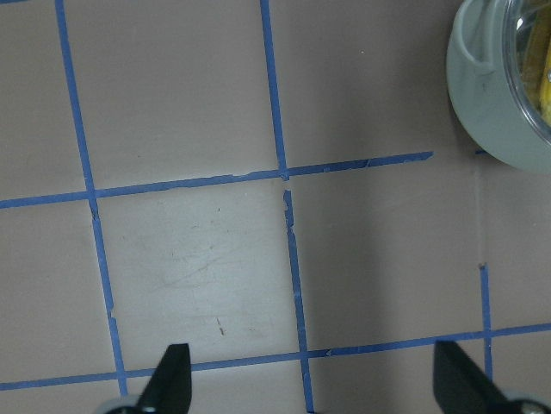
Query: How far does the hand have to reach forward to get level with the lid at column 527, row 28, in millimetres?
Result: 295 mm
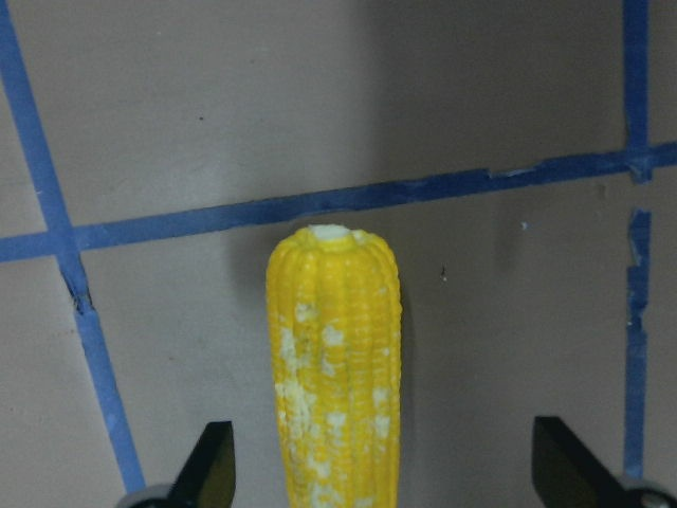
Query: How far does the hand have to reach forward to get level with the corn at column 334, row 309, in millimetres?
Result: 7 mm
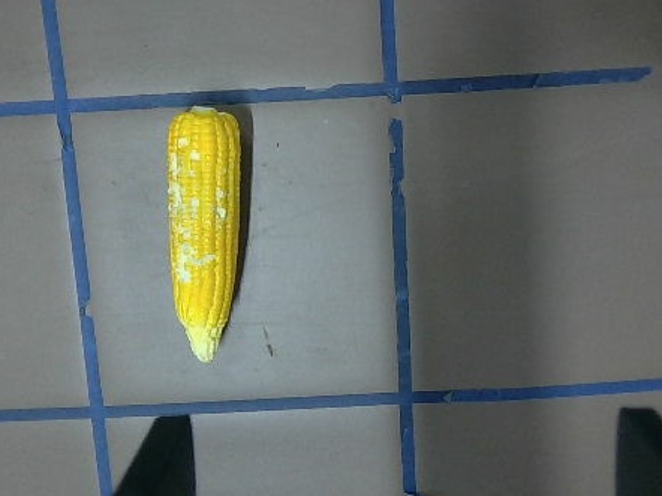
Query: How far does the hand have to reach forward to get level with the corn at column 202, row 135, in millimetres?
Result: 306 mm
